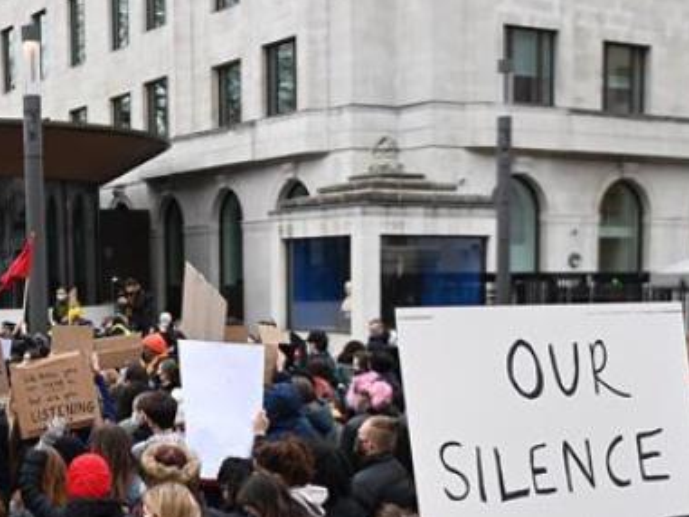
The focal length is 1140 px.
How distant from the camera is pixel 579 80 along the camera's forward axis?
30697mm

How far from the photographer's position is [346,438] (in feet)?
25.4

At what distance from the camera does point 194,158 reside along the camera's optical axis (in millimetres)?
33041

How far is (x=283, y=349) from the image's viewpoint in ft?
42.1

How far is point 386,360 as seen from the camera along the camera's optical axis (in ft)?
41.2

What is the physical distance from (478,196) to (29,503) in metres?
23.4

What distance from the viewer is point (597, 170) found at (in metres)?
31.3

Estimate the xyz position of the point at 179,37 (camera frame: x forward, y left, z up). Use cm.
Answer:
(3340, 481, 641)

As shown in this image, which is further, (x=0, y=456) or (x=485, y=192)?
(x=485, y=192)

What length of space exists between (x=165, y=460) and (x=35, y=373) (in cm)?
239

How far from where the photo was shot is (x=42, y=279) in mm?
15123

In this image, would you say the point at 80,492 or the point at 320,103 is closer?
the point at 80,492

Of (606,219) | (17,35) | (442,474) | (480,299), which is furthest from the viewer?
(17,35)

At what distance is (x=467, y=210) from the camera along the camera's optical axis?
89.7ft

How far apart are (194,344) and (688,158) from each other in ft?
89.9

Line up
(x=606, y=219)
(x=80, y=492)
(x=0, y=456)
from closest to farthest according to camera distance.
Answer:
(x=80, y=492) < (x=0, y=456) < (x=606, y=219)

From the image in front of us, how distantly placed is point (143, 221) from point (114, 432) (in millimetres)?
30871

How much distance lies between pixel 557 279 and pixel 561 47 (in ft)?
22.8

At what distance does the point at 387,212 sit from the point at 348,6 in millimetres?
5620

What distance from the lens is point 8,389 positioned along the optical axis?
7.83m

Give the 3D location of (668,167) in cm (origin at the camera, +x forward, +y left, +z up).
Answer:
(3270, -874, 244)

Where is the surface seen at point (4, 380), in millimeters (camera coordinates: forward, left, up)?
(7745, 2370, -847)

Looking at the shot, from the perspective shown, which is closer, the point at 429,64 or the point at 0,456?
the point at 0,456
